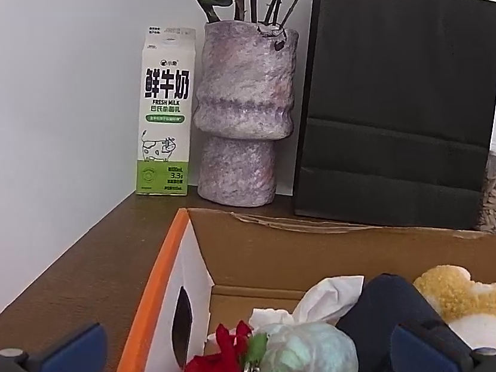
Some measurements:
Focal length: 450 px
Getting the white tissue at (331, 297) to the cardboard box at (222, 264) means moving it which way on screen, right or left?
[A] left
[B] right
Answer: [A] left
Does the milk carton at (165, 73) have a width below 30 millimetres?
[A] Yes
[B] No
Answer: [B] No
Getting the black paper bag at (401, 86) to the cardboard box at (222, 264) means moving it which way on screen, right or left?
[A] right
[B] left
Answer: [B] left
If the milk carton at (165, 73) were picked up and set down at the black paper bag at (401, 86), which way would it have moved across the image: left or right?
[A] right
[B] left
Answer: [A] right
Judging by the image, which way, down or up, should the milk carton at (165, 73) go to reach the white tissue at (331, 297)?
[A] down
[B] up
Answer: [A] down
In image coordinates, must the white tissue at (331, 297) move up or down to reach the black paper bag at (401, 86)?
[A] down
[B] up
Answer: [B] up
